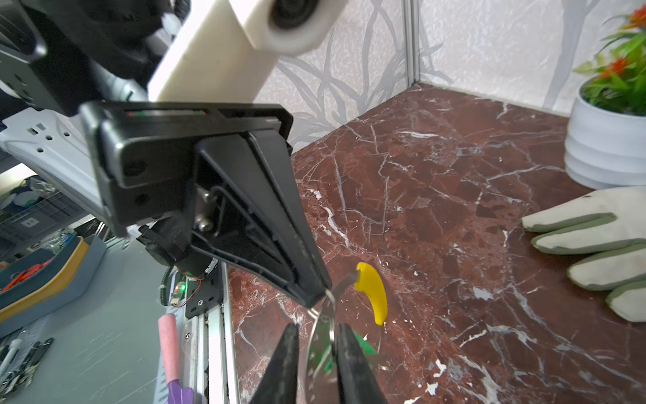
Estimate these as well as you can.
What's the camera-distance offset of the spot at (x=444, y=49) beyond the spot at (x=309, y=280) (millimeters)? Just the number. Answer: 542
Along the viewing direction, how far away is the spot at (x=405, y=199) (millimeters)? Just the number. Answer: 429
Does the spot at (x=394, y=224) lie beyond 210 millimetres of the camera? Answer: Yes
Camera distance of the spot at (x=60, y=122) (millimeters)? Just the number. Answer: 303
Quick one: depth of the spot at (x=232, y=148) (millimeters)? Just the number. Answer: 99
I'd like the distance from the camera to the spot at (x=131, y=377). Report lengths in millimeters. Just the number. Answer: 370
Give me the direct distance from the spot at (x=60, y=122) to the spot at (x=309, y=280). Report lengths in millimeters. Just the number. Answer: 416
Roughly how far is the spot at (x=232, y=148) from the spot at (x=405, y=199) in the actual scene (millimeters)? Just the number. Answer: 390
